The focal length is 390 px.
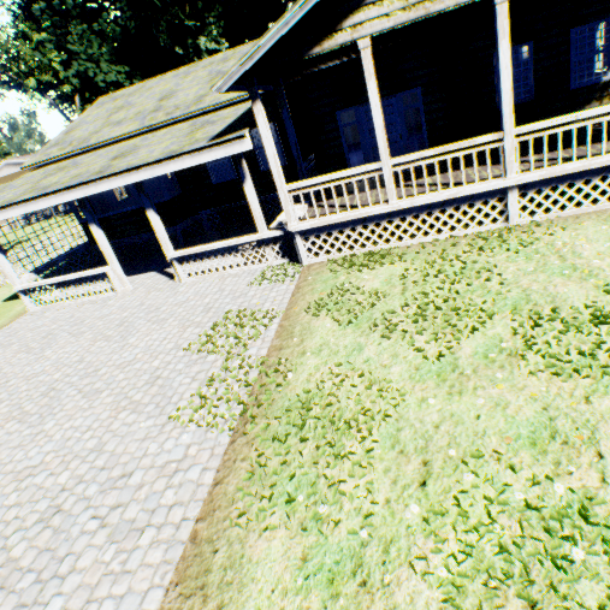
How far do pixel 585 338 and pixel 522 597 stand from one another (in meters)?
3.39

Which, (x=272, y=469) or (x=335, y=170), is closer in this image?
(x=272, y=469)

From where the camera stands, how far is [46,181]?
455 inches

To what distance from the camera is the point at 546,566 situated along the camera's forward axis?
3.14m

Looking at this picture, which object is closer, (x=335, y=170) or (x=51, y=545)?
(x=51, y=545)

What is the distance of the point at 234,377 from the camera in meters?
6.43

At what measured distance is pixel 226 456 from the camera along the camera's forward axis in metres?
5.01

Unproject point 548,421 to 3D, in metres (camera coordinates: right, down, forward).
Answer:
(2.58, 1.22, 4.20)

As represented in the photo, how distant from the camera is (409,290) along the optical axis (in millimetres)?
7403

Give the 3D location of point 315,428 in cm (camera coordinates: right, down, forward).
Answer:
(14, 155, 498)

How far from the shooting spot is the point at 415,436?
4501mm

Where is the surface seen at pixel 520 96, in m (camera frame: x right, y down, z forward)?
(11.28, -10.94, 19.55)

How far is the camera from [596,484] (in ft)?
11.6

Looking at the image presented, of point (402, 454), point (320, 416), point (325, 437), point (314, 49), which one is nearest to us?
point (402, 454)

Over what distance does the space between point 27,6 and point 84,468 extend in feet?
156

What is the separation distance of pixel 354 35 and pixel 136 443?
823 cm

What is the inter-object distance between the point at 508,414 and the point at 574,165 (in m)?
6.26

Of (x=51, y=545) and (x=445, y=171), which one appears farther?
(x=445, y=171)

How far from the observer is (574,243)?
23.8ft

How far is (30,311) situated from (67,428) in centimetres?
874

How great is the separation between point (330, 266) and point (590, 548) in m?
7.10

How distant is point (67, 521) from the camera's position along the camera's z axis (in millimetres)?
4804

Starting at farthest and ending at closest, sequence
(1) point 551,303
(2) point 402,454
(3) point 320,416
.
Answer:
(1) point 551,303 > (3) point 320,416 > (2) point 402,454
